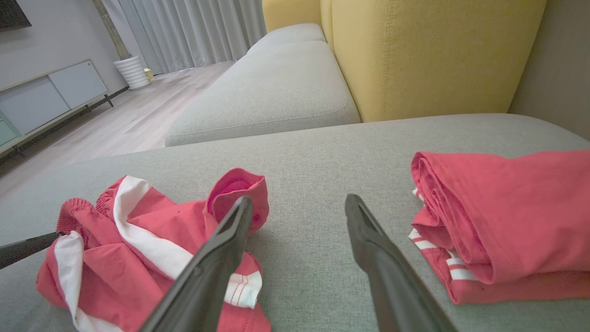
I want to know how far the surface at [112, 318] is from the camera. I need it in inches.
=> 7.0
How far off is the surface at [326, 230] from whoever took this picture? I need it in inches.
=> 8.9
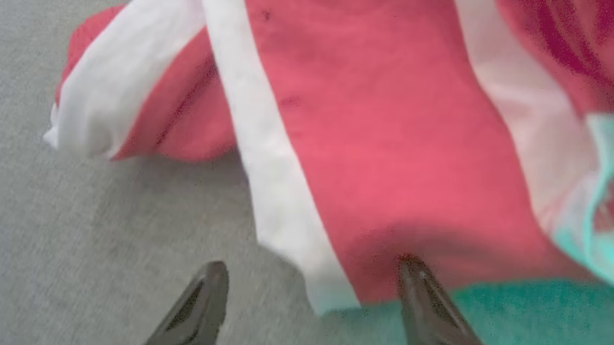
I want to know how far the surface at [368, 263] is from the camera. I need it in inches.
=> 3.9
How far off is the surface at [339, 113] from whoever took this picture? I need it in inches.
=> 4.5
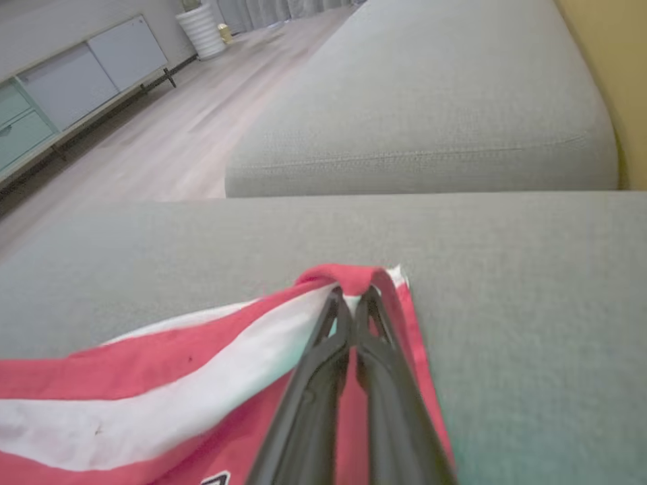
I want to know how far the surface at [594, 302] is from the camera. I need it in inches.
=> 6.4
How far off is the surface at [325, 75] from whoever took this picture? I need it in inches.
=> 24.3
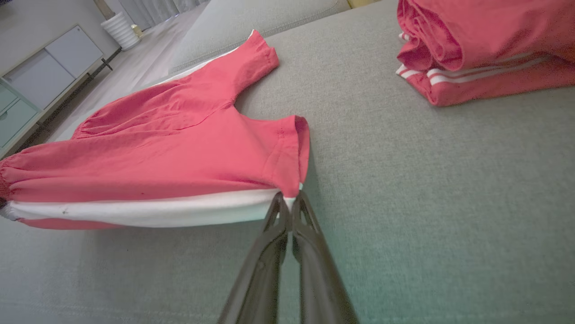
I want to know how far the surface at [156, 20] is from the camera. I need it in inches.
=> 130.3
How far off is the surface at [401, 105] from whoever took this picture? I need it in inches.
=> 7.9
